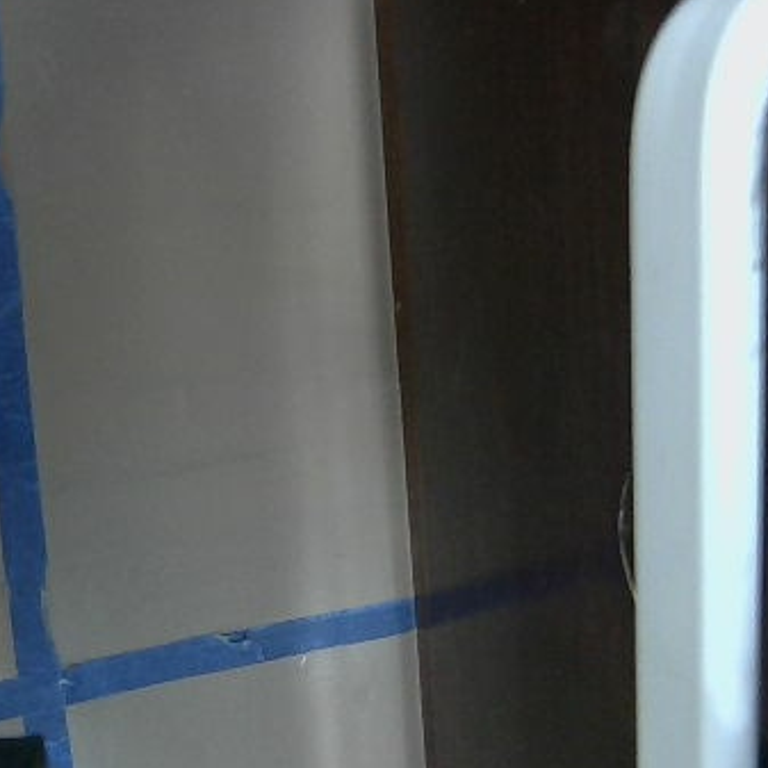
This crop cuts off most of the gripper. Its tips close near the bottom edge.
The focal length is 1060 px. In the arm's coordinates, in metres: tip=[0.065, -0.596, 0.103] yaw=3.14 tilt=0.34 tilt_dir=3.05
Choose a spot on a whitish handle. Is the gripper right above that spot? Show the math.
Whitish handle: at (705, 440)
Going straight down, the gripper lands at: (186, 551)
Gap right in the picture ≈ 0.028 m
Gap up in the picture ≈ 0.054 m
Picture right, in the arm's axes = (cos(yaw), sin(yaw)) = (cos(3.14), sin(3.14)) = (-1.000, 0.002)
Picture up, in the arm's axes = (-sin(yaw), cos(yaw)) = (-0.002, -1.000)
Move = gap right × picture right + gap up × picture up = 0.028 × (-1.000, 0.002) + 0.054 × (-0.002, -1.000) = (-0.028, -0.054) m
New position = tip + move = (0.065, -0.596) + (-0.028, -0.054) = (0.037, -0.650) m
Distance to move = √((-0.028)² + (-0.054)²) = 0.061 m
Lined up (within 0.02 m)? 0.061 ≥ 0.02, so no
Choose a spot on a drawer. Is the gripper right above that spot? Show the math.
Drawer: at (548, 279)
Going straight down, the gripper lands at: (186, 551)
Gap right in the picture ≈ 0.054 m
Gap up in the picture ≈ 0.069 m
Picture right, in the arm's axes = (cos(yaw), sin(yaw)) = (cos(3.14), sin(3.14)) = (-1.000, 0.002)
Picture up, in the arm's axes = (-sin(yaw), cos(yaw)) = (-0.002, -1.000)
Move = gap right × picture right + gap up × picture up = 0.054 × (-1.000, 0.002) + 0.069 × (-0.002, -1.000) = (-0.054, -0.069) m
New position = tip + move = (0.065, -0.596) + (-0.054, -0.069) = (0.011, -0.665) m
Distance to move = √((-0.054)² + (-0.069)²) = 0.088 m
Lined up (within 0.02 m)? 0.088 ≥ 0.02, so no
